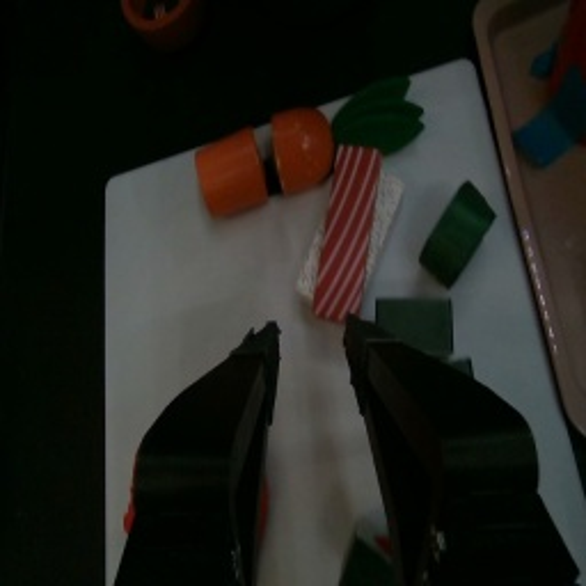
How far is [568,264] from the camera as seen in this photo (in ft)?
0.66

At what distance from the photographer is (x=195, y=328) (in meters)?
0.24

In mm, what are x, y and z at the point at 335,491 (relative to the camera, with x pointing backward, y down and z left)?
(-200, 83, -23)

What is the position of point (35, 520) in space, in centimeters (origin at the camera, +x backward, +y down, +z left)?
(-23.1, 11.1, 16.8)

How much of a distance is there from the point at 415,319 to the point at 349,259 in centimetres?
4.2

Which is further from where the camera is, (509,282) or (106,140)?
(106,140)

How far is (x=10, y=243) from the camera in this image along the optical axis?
28.9 centimetres

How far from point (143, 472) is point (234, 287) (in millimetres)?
172

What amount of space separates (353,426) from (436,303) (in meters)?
0.07

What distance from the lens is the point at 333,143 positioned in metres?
0.23

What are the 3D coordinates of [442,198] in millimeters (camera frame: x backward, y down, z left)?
(-224, -44, -93)

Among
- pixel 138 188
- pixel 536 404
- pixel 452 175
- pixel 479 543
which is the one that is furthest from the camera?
pixel 138 188

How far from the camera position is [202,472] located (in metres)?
0.07

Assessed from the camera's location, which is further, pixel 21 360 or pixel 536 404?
pixel 21 360

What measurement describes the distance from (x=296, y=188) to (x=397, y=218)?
6.6cm

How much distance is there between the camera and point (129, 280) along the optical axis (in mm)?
258

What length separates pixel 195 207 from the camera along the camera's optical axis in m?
0.26

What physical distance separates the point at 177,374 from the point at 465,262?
0.18 m

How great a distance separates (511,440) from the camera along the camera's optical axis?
7.2 cm

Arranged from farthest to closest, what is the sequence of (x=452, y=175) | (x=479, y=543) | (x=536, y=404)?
(x=452, y=175) > (x=536, y=404) > (x=479, y=543)

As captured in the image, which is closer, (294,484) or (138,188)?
(294,484)

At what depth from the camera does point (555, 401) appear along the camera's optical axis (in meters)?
0.19

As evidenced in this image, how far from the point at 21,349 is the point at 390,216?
10.68 inches
